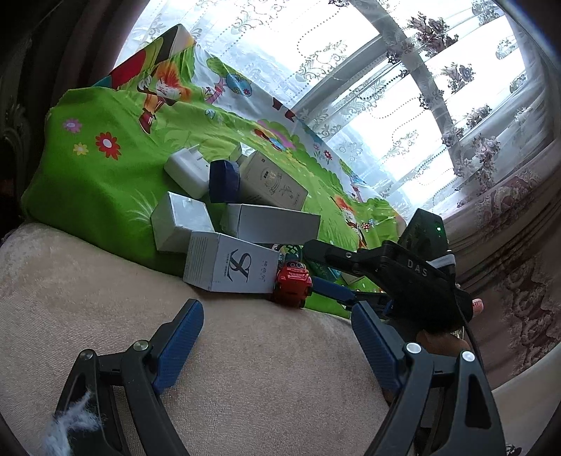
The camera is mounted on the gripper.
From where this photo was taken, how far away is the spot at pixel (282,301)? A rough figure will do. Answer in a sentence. From where the picture was taken, the spot at pixel (282,301) is about 21 cm away.
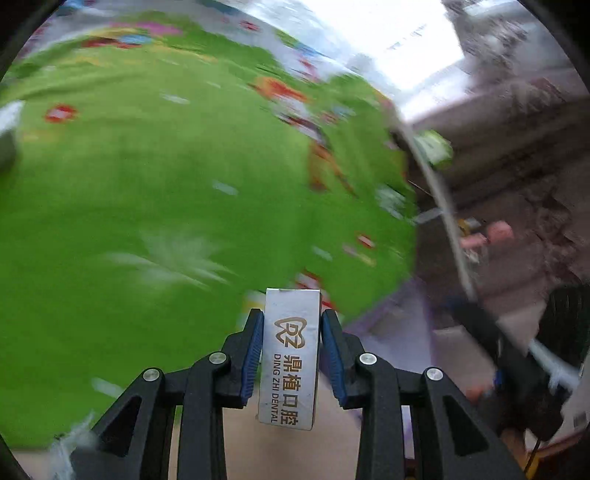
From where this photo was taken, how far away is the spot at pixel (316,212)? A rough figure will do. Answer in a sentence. From where the picture was taken, the spot at pixel (316,212) is about 26 cm away.
